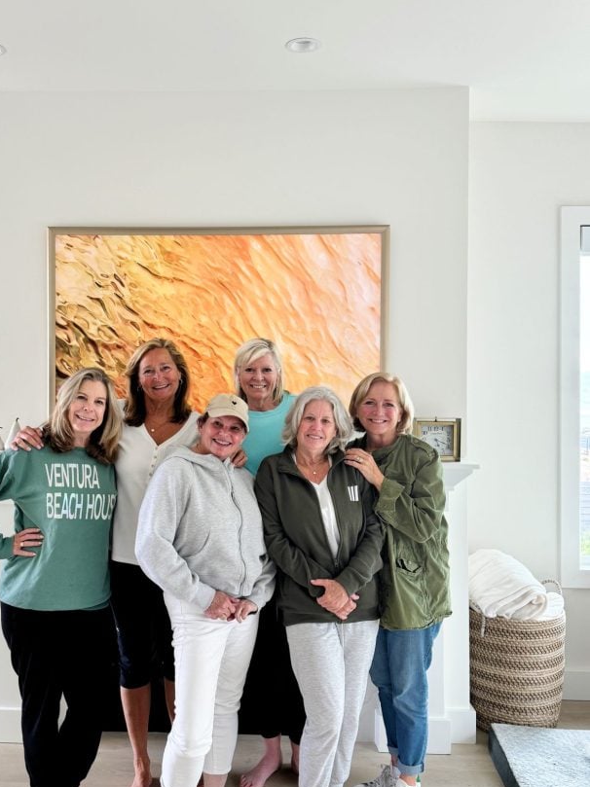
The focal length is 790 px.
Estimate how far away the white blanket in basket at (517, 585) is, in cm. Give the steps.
Edges: (468, 600), (564, 601)
Real size: about 39.9 cm
Apparent size = sqrt((564 - 468)^2 + (601 - 600)^2) = 96 px
Depth = focal length * real size / apparent size = 790 * 39.9 / 96 = 328.3 cm
